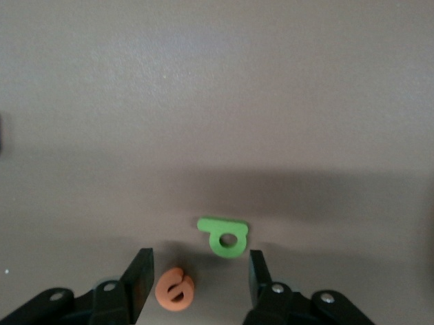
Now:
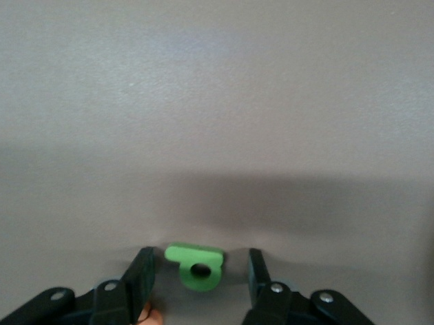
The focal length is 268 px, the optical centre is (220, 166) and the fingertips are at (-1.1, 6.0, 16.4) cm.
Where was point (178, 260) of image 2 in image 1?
[209, 230]
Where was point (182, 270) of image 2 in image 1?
[212, 239]
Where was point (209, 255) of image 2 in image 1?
[235, 225]
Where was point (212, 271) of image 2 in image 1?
[238, 240]
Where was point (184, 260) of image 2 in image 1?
[214, 230]
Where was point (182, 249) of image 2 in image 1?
[211, 221]
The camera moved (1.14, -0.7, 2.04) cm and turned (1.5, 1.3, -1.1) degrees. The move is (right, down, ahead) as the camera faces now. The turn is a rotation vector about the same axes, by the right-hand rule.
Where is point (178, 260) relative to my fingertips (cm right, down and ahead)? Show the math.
In image 1: (209, 230)
Lens distortion: small
With the camera's turn undone = (209, 230) rotated by (-1.5, -1.3, 1.1) degrees = (202, 237)
Shift in x = 202 − 178 = 24 px
Pixels from centre = 202 − 220 = -18 px
Depth = (focal length × move right − pixels from centre × move ahead) / shift = (268 × 1.14 − (-18) × 2.04) / 24 = (305.52 − (-36.72)) / 24 = 342.24 / 24 = 14.3 cm
Right of the camera = (x − centre x) × depth / focal length = (178 − 220) × 14.3 / 268 = -2.2 cm
Down from the camera = (y − centre y) × depth / focal length = (260 − 166) × 14.3 / 268 = 5.0 cm
Offset = (right, down, depth) − fingertips = (-2.2, 5.0, 14.3) − (-1.1, 6.0, 16.4) = (-1.1, -1.0, -2.1) cm
Would the fingertips close on that exact spot? maybe
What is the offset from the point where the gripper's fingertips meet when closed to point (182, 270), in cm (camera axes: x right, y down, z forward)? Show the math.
In image 1: (212, 239)
Lens distortion: small
With the camera's turn undone = (212, 239) rotated by (-1.5, -1.3, 1.1) degrees = (204, 246)
Shift in y = 246 − 270 = -24 px
Pixels from centre = 246 − 166 = 80 px
Depth = (focal length × move down − pixels from centre × move ahead) / shift = (268 × (-0.7) − 80 × 2.04) / (-24) = (-187.6 − 163.2) / (-24) = -350.8 / (-24) = 14.6 cm
Right of the camera = (x − centre x) × depth / focal length = (182 − 220) × 14.6 / 268 = -2.1 cm
Down from the camera = (y − centre y) × depth / focal length = (270 − 166) × 14.6 / 268 = 5.7 cm
Offset = (right, down, depth) − fingertips = (-2.1, 5.7, 14.6) − (-1.1, 6.0, 16.4) = (-1.0, -0.3, -1.8) cm
Would the fingertips close on that exact spot? yes
